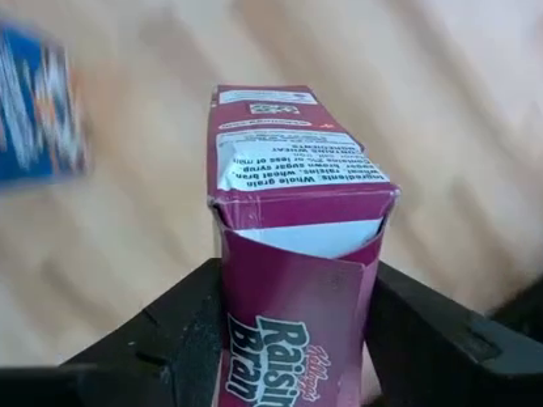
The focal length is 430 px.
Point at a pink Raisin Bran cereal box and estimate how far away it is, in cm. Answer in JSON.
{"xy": [304, 196], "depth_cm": 8.6}
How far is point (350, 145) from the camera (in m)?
0.110
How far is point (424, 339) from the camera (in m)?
0.072
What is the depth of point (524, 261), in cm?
29.7
